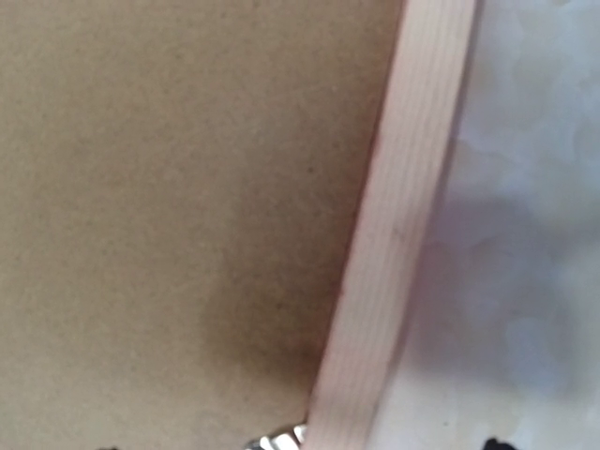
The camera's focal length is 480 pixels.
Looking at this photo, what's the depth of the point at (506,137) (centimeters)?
12.1
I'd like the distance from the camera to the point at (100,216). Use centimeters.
13.1
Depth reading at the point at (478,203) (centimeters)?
12.4
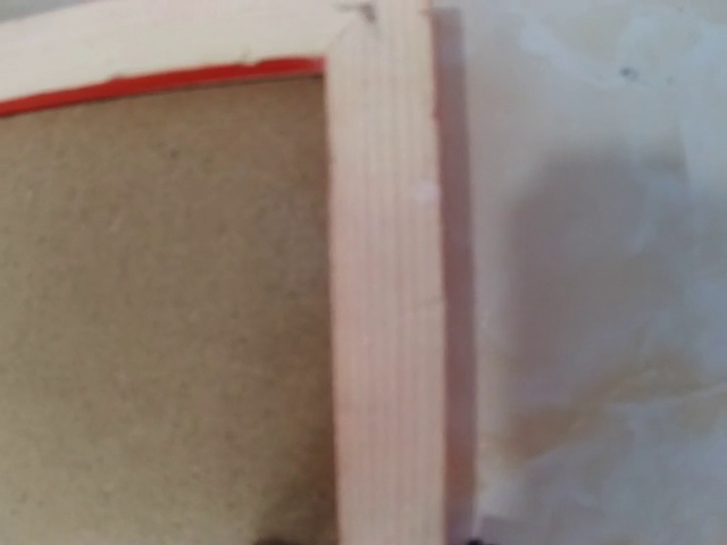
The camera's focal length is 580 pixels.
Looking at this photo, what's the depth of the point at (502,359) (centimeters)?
9.9
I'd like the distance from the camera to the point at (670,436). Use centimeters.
9.5
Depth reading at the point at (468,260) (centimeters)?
10.0
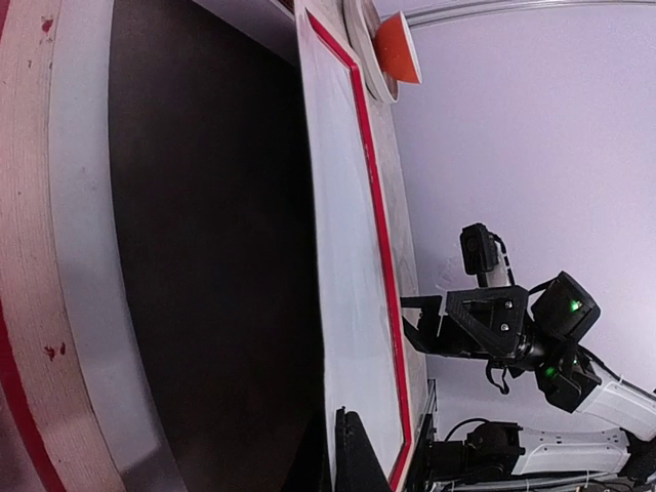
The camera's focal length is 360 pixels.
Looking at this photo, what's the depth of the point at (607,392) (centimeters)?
31.6
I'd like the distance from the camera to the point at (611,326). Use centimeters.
53.2
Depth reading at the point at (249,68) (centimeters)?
17.1
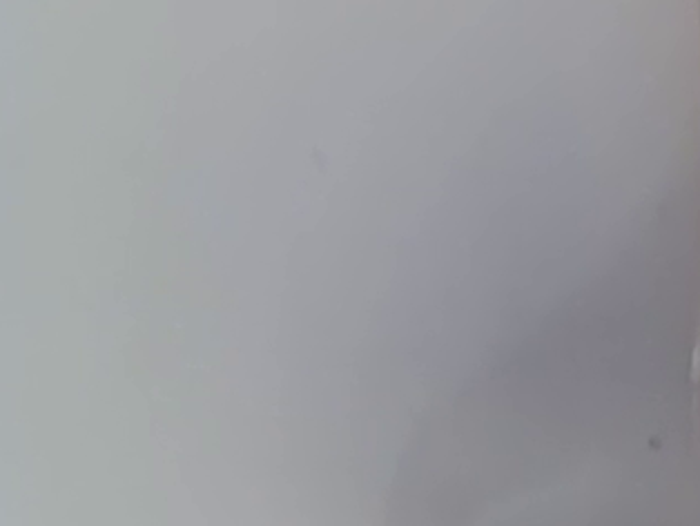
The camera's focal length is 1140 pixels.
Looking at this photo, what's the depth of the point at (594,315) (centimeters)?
12.6
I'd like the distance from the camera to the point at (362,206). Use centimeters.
15.0
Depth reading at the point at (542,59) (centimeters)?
13.6
